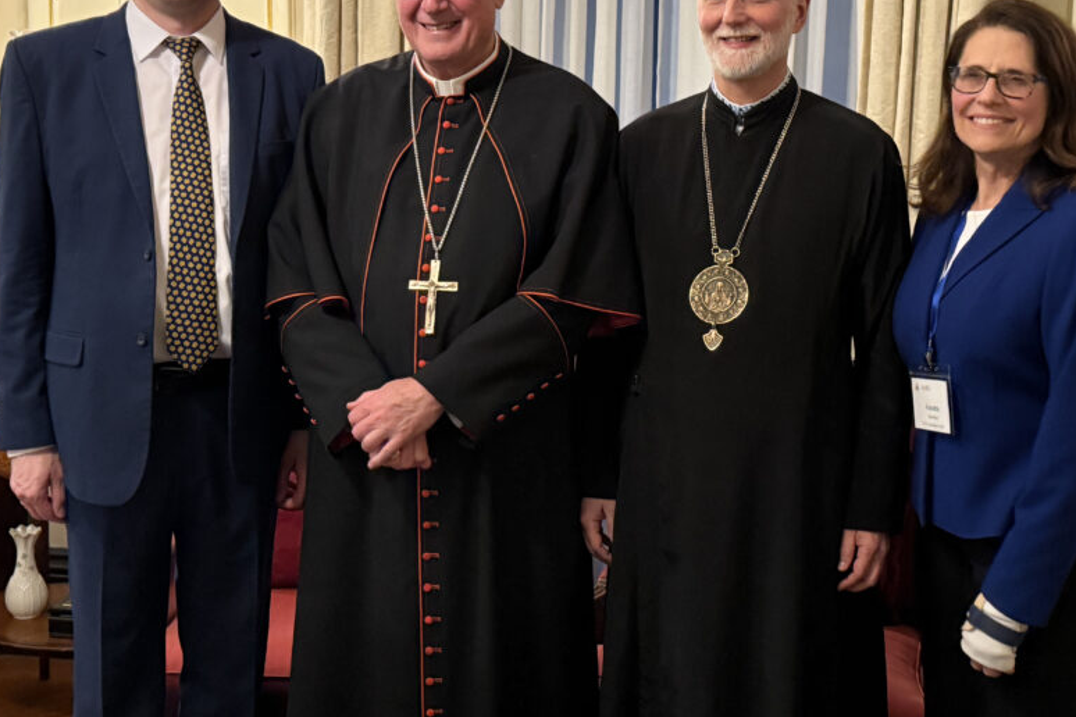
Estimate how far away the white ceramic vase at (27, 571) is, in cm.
341.8
